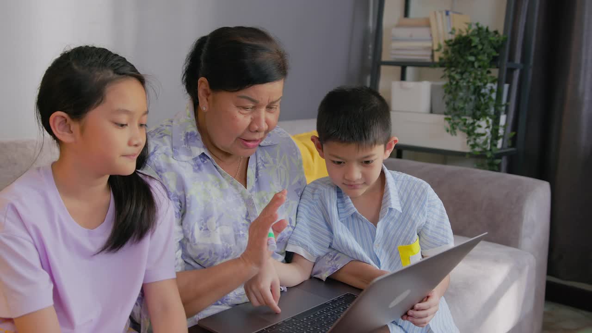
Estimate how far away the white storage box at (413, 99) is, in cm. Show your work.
Endpoints: (390, 96), (430, 96)
Physical span ≈ 22.7 cm
Span in the image = 430 - 390 = 40 px
Focal length ≈ 570 px
Depth = focal length * physical span / span in the image = 570 * 22.7 / 40 = 323.5 cm
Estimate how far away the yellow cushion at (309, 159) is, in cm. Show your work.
Endpoints: (303, 132), (319, 178)
Physical span ≈ 16.2 cm
Span in the image = sqrt((319 - 303)^2 + (178 - 132)^2) = 49 px
Depth = focal length * physical span / span in the image = 570 * 16.2 / 49 = 188.4 cm
